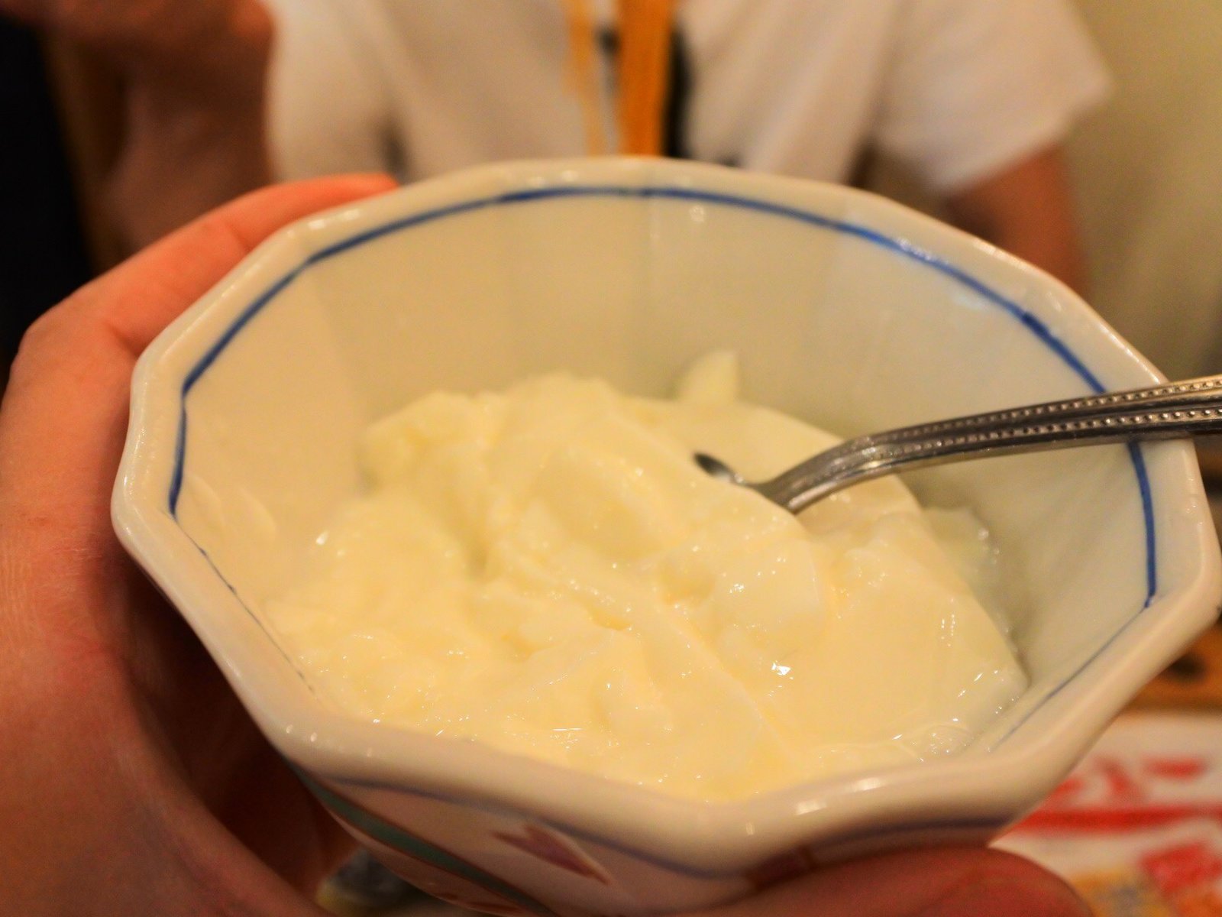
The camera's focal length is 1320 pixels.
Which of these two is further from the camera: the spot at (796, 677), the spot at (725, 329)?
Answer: The spot at (725, 329)
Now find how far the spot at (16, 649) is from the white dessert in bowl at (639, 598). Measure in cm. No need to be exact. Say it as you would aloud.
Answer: Six centimetres
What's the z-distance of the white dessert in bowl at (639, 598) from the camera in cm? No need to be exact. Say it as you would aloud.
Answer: Thirteen centimetres
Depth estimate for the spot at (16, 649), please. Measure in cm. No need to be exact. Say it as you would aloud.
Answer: Twelve centimetres
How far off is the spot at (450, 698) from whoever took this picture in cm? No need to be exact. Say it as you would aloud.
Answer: Thirteen centimetres
